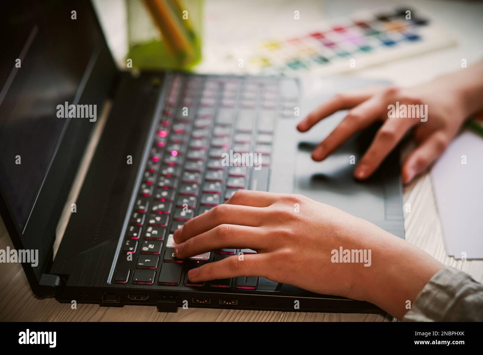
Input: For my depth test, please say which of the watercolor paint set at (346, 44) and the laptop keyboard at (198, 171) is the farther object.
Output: The watercolor paint set.
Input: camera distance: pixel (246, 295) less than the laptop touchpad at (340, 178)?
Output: Yes.
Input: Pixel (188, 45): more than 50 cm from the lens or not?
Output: Yes.
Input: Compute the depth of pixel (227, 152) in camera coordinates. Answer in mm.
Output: About 587 mm.
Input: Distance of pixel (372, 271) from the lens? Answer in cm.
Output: About 48.1 cm.
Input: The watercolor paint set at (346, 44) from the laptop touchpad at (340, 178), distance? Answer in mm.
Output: About 212 mm.
